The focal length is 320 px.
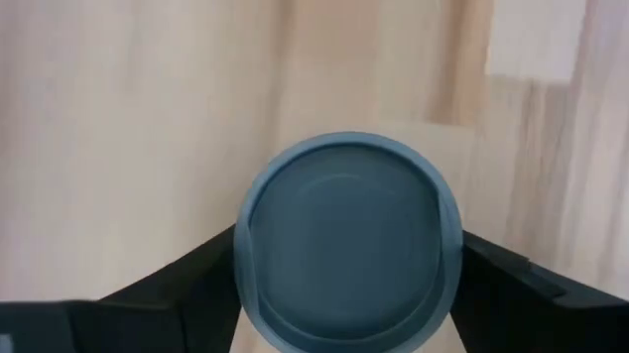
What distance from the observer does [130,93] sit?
0.507 feet

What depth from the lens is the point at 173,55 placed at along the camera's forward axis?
6.06 inches

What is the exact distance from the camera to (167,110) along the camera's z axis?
0.506 ft

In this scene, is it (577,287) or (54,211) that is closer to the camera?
(577,287)

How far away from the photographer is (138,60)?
0.154 meters

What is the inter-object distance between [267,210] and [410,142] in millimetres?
88

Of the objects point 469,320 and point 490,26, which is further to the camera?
point 490,26

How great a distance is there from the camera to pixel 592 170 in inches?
5.97

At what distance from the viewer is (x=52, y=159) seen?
0.156 meters

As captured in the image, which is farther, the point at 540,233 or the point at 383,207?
the point at 540,233

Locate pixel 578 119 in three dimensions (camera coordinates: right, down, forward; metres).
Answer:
(0.125, -0.027, 0.151)

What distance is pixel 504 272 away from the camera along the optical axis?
0.070 m

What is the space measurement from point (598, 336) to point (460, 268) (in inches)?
1.45

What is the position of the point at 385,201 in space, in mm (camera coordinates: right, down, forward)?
(21, 7, 94)

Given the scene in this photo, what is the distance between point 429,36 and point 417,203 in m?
0.097

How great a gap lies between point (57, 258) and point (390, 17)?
198 mm

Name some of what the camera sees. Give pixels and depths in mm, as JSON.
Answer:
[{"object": "can", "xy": [347, 241], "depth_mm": 94}]

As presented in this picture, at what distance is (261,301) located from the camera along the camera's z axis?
9.1 cm
